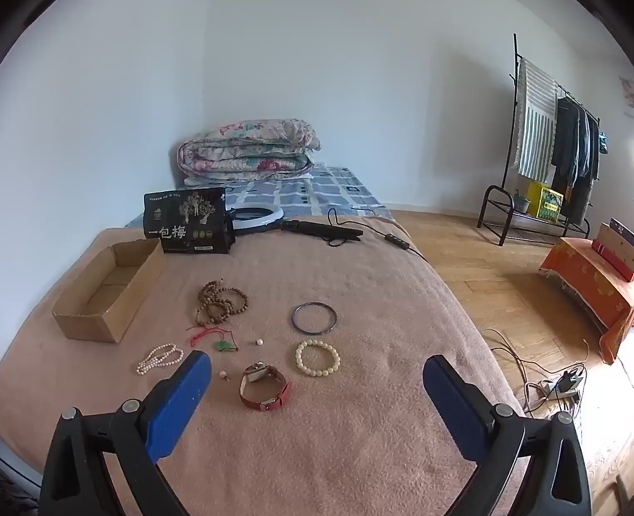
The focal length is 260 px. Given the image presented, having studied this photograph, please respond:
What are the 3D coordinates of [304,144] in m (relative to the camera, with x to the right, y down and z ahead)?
(-0.062, -0.565, 1.188)

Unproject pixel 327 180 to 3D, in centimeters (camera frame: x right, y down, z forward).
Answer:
(5.7, -41.8, 133.1)

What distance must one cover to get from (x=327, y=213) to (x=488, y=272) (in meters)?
0.990

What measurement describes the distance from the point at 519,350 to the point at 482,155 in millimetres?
1686

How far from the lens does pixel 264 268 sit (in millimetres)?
516

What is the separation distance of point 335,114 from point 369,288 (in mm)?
1512

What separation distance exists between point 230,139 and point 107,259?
0.900 metres

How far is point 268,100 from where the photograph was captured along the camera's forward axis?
4.835 ft

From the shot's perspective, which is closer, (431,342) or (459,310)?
(431,342)

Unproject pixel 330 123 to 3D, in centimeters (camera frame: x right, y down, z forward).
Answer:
(9.6, -93.0, 158.7)

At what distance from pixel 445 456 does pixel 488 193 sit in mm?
1950

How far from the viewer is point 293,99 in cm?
148.7

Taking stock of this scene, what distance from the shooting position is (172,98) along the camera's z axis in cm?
101.6

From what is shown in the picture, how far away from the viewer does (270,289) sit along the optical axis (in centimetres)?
45.2

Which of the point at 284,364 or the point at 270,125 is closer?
the point at 284,364

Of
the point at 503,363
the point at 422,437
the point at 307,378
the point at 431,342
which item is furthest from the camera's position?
the point at 503,363

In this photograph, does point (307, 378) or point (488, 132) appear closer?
point (307, 378)

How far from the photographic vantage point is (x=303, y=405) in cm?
26.2

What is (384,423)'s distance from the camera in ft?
0.785

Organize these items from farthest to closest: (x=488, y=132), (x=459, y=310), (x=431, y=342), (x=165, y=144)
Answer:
(x=488, y=132) > (x=165, y=144) > (x=459, y=310) > (x=431, y=342)

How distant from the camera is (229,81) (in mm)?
1367

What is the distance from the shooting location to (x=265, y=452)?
0.205 metres

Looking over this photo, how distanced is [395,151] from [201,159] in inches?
51.54
